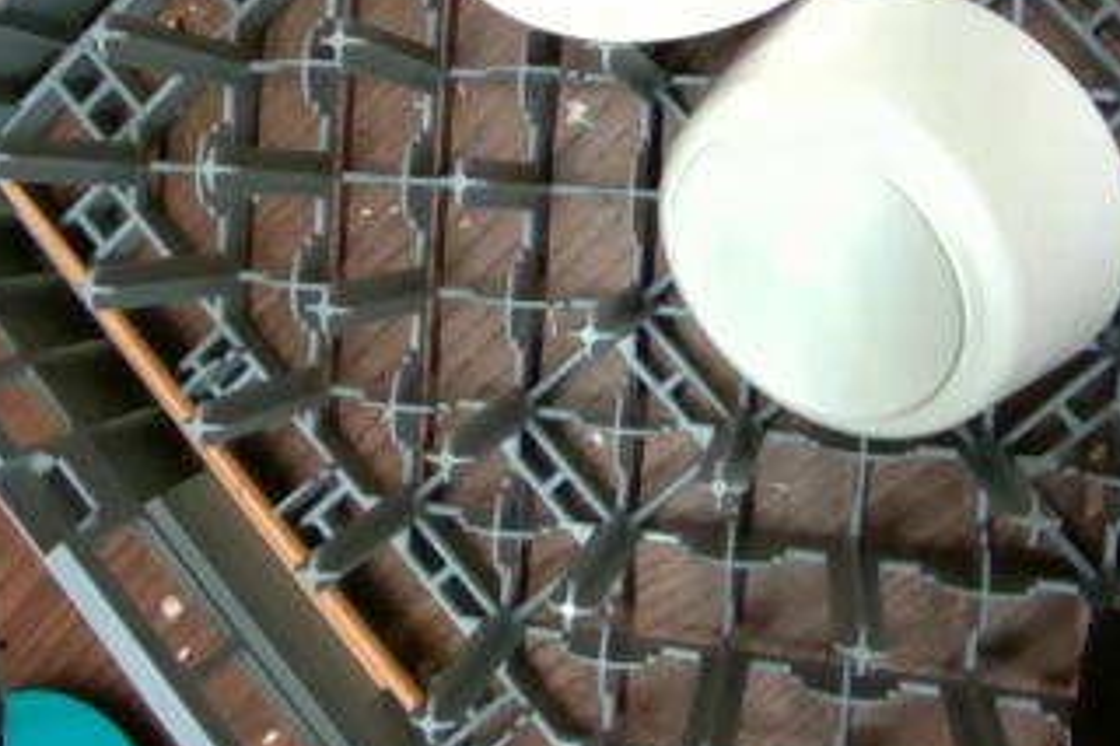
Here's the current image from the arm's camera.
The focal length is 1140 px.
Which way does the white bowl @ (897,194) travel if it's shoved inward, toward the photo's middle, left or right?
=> left
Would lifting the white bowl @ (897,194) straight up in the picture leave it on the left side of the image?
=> no
